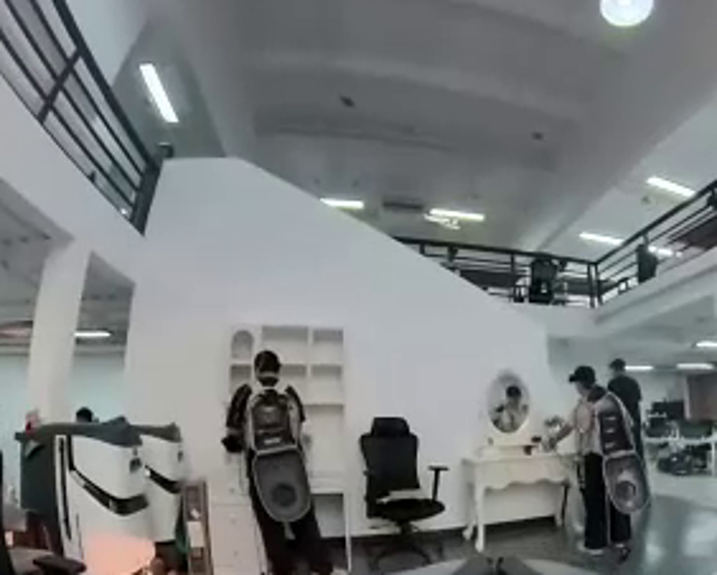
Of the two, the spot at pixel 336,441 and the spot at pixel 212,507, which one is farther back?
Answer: The spot at pixel 336,441 is the farther one.
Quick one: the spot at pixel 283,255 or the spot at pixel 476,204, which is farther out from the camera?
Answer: It's the spot at pixel 476,204.
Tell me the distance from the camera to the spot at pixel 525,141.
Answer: Its depth is about 20.4 ft.
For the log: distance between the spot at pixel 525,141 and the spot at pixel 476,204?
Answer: I'd say 6.6 ft.
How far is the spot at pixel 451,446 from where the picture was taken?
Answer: Maybe 10.1 ft.
